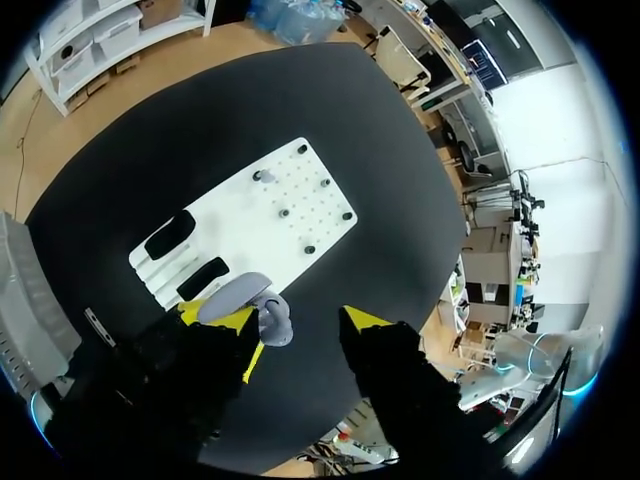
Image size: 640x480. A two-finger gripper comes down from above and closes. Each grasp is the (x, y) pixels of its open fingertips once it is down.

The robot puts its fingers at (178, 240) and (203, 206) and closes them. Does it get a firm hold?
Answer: No

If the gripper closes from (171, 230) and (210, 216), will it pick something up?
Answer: No

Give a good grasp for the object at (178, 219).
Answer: [[161, 219], [183, 253]]

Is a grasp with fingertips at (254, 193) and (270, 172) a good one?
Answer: Yes

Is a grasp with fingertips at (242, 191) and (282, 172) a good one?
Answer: Yes

